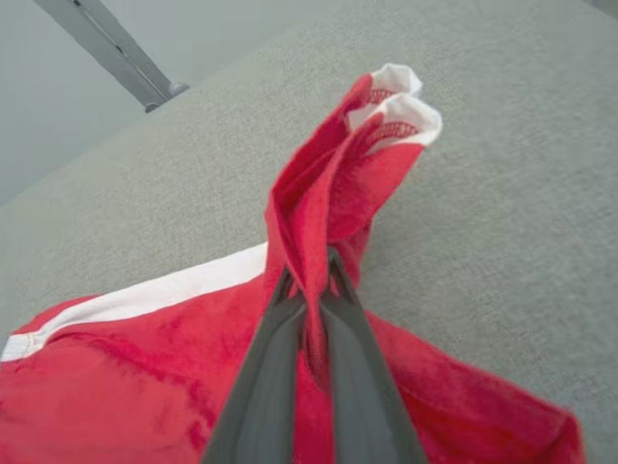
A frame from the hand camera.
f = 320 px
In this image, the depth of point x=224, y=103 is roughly 277 millimetres.
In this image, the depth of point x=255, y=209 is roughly 211 millimetres.
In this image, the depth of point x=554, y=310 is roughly 140 millimetres.
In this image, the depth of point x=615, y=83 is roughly 175 millimetres.
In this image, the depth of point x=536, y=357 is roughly 135 millimetres.
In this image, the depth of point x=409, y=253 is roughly 168 millimetres.
